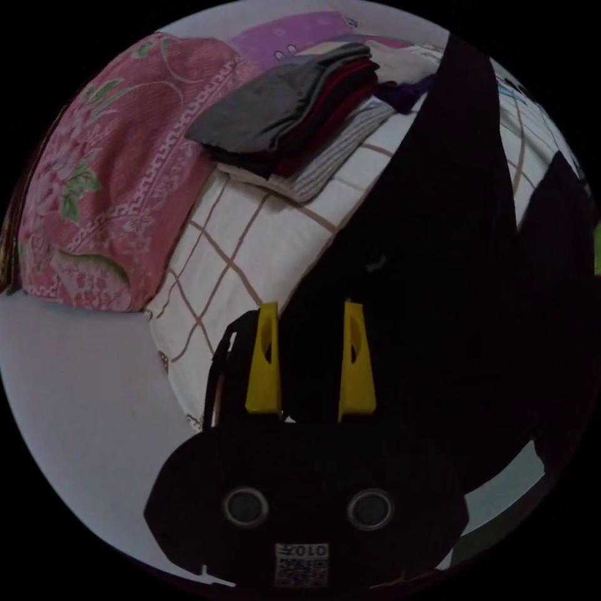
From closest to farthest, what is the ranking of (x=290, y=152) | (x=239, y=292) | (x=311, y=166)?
1. (x=290, y=152)
2. (x=311, y=166)
3. (x=239, y=292)

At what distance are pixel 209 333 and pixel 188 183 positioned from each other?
0.412 m

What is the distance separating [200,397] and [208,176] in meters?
0.624

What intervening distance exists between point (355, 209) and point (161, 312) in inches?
27.11

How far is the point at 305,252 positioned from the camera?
0.953 feet

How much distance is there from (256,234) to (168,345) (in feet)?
1.509

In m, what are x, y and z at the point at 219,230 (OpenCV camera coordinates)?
(-0.223, -0.202, 0.416)

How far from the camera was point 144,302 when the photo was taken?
0.494 m

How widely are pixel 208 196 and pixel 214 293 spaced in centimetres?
31.0

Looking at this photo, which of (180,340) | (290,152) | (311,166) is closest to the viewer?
(290,152)

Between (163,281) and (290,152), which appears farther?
(163,281)

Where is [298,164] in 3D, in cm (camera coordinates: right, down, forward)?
(-0.6, -21.3, 21.5)

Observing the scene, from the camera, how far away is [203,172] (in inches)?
13.86

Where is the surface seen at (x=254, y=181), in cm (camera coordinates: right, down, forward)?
(-10.3, -26.7, 31.3)

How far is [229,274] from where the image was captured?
384mm

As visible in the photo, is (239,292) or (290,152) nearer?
(290,152)

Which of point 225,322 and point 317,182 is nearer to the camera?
point 317,182

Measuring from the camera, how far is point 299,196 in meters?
0.273

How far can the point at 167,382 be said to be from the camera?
0.403 metres

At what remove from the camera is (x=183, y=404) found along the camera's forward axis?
1.247 feet

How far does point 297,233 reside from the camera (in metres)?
0.302

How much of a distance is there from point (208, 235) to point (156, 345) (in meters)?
0.403

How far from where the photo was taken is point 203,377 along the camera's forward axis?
1.314 feet
